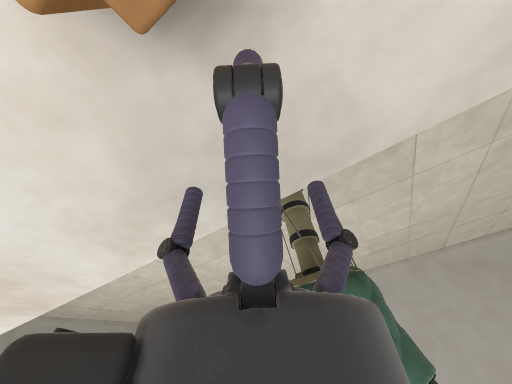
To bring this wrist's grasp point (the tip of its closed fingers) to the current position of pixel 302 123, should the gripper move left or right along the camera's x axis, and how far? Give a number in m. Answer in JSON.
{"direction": "right", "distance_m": 0.057}

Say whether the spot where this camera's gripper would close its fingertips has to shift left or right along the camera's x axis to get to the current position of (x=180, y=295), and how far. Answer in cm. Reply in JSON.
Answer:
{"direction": "left", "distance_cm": 3.5}

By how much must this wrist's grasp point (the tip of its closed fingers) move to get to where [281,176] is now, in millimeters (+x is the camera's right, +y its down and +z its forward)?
(40, -1, 143)

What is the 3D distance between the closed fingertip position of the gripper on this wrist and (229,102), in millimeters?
88

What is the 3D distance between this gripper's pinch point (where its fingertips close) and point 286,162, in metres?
0.134

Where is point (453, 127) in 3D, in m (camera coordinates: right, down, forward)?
(1.502, -0.491, 1.393)

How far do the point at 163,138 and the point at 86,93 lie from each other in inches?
2.79

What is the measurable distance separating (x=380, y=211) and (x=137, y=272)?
3260 millimetres

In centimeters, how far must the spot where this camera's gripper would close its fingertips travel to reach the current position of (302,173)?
16.1

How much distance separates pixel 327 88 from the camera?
19.0cm

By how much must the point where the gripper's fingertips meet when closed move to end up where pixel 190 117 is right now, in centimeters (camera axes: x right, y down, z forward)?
(-6.8, -5.7, 6.4)

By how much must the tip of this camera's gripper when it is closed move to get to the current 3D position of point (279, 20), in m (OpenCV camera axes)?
(0.021, -0.116, 0.017)

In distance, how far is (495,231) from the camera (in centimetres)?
307.7

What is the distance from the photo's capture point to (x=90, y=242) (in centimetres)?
33.6

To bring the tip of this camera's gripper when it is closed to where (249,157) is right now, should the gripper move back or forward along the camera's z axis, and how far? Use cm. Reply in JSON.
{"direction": "back", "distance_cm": 9.0}

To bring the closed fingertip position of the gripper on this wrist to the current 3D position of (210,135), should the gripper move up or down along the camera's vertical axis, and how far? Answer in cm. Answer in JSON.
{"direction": "up", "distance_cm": 4.3}

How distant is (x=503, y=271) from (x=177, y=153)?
4894 mm

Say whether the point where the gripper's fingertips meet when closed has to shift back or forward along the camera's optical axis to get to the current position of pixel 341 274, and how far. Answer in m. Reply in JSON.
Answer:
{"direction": "back", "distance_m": 0.035}

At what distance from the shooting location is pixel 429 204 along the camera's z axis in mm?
2175

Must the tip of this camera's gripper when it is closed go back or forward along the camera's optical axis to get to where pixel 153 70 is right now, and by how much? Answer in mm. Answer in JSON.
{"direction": "forward", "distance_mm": 31}
